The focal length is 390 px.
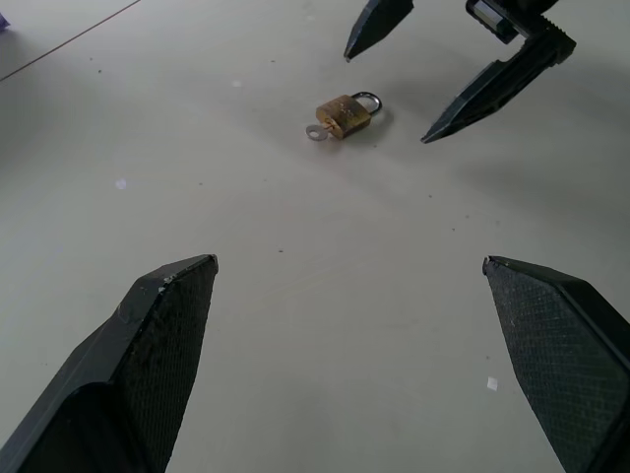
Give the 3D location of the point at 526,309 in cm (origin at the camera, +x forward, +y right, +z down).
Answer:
(8.2, 4.5, 1.5)

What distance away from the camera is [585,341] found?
6.4cm

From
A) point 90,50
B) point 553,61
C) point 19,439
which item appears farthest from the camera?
point 90,50

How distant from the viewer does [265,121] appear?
227mm

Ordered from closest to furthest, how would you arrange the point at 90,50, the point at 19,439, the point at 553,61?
the point at 19,439 < the point at 553,61 < the point at 90,50

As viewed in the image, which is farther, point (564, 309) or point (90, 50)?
point (90, 50)

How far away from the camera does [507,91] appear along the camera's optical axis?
0.185 metres

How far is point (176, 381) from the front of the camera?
0.073 metres

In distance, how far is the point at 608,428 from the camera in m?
0.060

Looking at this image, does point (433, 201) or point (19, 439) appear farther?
point (433, 201)

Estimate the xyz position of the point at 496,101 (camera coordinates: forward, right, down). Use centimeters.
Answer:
(18.8, 8.8, -6.6)

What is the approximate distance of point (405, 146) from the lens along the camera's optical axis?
0.225 metres

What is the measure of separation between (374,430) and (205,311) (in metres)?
0.075

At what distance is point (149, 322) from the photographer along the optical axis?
0.064 metres

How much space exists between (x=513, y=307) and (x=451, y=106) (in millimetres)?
137

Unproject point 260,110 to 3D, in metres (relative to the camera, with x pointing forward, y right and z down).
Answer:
(0.231, -0.033, -0.076)

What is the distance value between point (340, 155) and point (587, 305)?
165mm

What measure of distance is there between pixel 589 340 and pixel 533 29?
6.92 inches

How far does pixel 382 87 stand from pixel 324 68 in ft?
0.132

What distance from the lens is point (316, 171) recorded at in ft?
0.690

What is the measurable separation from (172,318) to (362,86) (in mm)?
216

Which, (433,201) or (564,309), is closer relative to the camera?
(564,309)

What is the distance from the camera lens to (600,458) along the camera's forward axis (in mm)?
62
